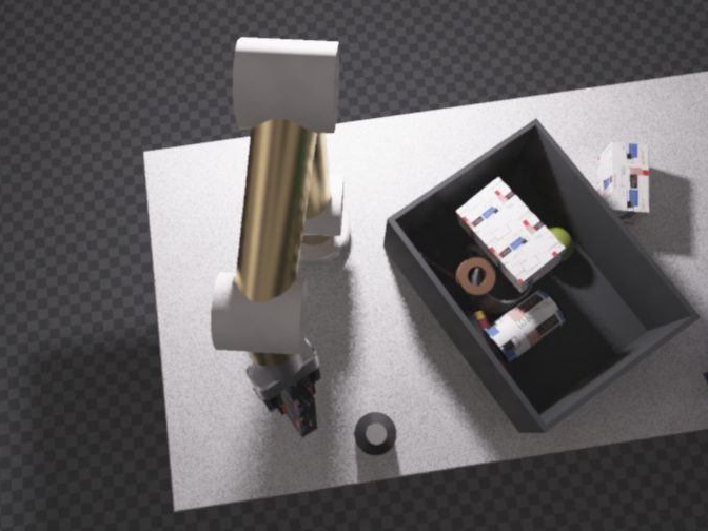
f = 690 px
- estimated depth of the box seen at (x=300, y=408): 103 cm
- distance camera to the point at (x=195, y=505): 116 cm
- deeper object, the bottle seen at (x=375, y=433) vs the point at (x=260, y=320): the bottle seen at (x=375, y=433)
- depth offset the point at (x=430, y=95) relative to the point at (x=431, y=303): 103 cm
